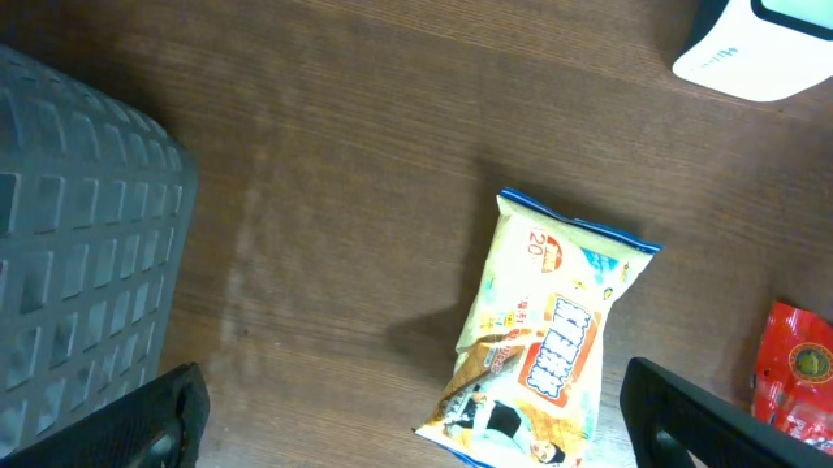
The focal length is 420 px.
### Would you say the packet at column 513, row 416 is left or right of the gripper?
Right.

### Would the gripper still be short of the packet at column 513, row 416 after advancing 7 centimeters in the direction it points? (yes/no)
Yes.

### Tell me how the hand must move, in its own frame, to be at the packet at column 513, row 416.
Right 7.1 centimeters, down 18.6 centimeters, forward 15.0 centimeters.

